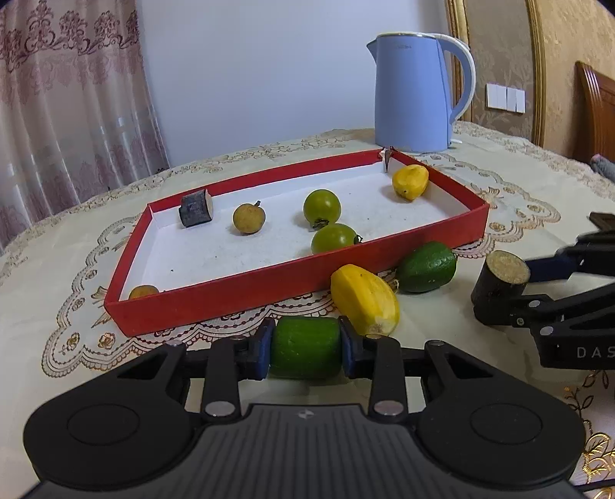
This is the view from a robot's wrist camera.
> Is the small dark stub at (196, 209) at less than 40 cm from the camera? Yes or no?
yes
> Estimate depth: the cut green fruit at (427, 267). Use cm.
approx. 17.8 cm
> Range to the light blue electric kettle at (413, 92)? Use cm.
approx. 42.5 cm
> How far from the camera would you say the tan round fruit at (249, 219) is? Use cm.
approx. 26.2 cm
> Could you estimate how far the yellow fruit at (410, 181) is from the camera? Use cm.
approx. 28.7 cm
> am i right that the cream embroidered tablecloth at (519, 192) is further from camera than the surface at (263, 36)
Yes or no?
no
